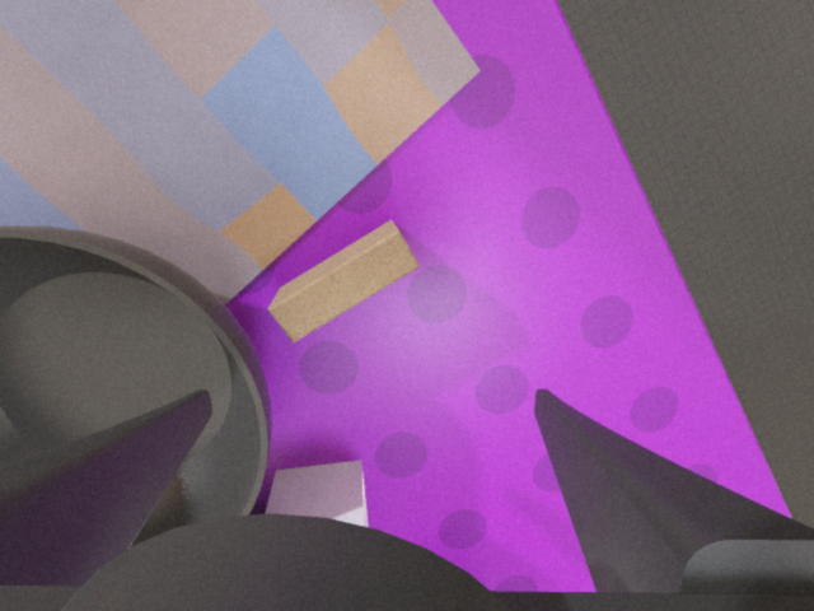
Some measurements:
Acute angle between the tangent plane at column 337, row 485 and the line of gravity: 0 deg
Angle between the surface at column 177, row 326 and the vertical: 90 deg
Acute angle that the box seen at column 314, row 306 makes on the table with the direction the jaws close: 29 deg
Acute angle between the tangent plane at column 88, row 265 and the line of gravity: 49 deg
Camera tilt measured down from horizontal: 71 deg
